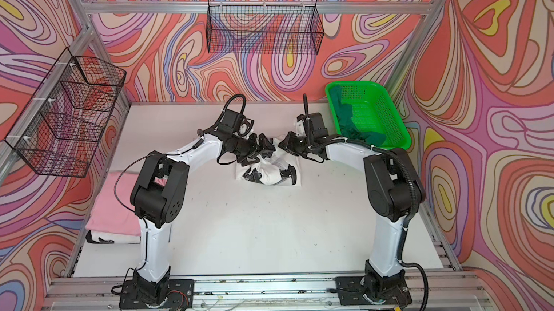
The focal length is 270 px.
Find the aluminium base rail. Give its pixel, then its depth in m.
(278, 296), 0.750 m
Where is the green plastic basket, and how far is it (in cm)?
(374, 108), 121.1 cm
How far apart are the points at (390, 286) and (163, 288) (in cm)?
55.7
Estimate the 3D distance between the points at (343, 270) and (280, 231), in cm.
21.1
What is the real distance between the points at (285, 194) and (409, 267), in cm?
41.0
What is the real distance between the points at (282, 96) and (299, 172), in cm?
43.7
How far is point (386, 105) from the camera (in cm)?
113.4
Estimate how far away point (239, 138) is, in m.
0.845
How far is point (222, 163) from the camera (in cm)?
81.4
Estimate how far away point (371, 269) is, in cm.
67.2
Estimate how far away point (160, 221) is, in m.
0.536
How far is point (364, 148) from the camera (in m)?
0.639
